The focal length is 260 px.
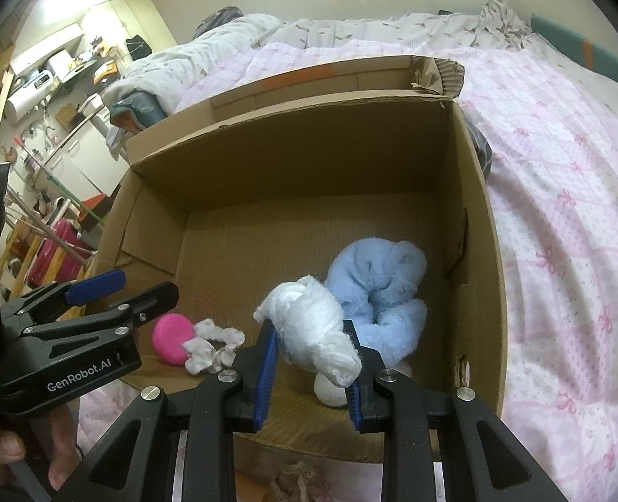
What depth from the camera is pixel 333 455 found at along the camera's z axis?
77 mm

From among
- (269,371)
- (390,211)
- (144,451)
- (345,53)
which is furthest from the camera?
(345,53)

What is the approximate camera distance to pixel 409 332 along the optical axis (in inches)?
5.26

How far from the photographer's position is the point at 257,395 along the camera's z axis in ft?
0.23

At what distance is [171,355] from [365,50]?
0.74m

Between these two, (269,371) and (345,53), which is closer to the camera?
(269,371)

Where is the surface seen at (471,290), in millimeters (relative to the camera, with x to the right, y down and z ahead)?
(86, 20, 115)

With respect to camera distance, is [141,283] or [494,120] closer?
[141,283]

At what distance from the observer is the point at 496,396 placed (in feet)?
0.22

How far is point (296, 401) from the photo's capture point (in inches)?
5.83

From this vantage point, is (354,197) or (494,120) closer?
(354,197)

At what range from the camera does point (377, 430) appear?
0.205 ft

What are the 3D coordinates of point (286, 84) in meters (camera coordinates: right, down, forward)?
(-0.030, -0.219, 0.286)

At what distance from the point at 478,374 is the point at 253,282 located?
19.0cm

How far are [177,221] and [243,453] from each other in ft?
0.81

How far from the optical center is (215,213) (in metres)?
0.27

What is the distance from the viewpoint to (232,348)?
0.630ft

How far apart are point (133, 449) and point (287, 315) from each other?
3.12 inches

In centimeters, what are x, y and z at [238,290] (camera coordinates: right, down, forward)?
(-6.5, 3.6, 22.8)

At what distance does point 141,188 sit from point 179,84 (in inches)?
16.96

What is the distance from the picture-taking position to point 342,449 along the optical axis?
0.08 meters

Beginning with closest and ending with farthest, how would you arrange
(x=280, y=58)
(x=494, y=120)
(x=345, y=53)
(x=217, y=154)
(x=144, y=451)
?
1. (x=144, y=451)
2. (x=217, y=154)
3. (x=494, y=120)
4. (x=345, y=53)
5. (x=280, y=58)

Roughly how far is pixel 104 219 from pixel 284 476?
1.81 metres
